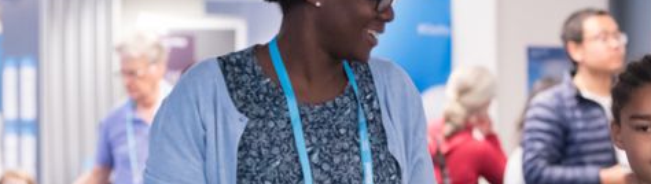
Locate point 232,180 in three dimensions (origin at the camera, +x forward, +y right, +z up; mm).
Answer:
(2598, -133, -127)

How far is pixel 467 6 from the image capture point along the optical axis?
8937 millimetres

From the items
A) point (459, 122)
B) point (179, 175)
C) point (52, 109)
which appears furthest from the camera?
point (52, 109)

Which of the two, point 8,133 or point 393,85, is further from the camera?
point 8,133

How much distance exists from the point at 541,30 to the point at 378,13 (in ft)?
20.9

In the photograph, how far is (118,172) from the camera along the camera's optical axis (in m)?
6.18

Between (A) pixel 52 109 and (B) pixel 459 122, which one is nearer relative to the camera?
(B) pixel 459 122

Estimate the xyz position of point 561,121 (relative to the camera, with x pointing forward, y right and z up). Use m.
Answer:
(5.03, 0.65, -0.08)

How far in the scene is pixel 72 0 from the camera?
41.6 feet

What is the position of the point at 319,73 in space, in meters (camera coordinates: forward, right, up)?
(2.65, -0.01, 0.03)

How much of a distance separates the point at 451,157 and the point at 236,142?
3282 millimetres

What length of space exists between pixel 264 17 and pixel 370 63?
52.9 feet

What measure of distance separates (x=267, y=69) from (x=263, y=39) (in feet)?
51.9

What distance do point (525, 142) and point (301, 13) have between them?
251 centimetres

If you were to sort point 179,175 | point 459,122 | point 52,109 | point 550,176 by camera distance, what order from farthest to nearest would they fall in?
point 52,109, point 459,122, point 550,176, point 179,175

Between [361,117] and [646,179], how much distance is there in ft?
2.11

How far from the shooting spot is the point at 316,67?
264cm

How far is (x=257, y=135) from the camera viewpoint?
8.49 ft

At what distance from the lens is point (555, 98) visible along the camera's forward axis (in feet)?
16.5

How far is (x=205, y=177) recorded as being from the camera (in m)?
2.61

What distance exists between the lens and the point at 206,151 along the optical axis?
2596mm

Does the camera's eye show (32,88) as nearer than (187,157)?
No

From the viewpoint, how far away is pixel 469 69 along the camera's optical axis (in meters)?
6.08
